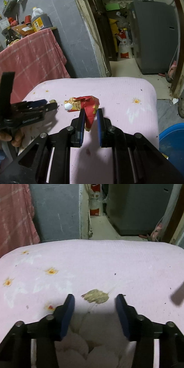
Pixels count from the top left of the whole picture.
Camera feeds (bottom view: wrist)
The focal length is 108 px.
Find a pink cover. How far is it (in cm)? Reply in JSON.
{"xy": [111, 259], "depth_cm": 16.1}
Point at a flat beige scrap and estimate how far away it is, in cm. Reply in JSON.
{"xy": [96, 296], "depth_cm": 12.6}
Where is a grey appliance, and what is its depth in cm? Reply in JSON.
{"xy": [139, 194], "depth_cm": 68.1}
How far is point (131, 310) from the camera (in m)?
0.086
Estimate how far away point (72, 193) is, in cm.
37.6
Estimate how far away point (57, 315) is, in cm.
7.9
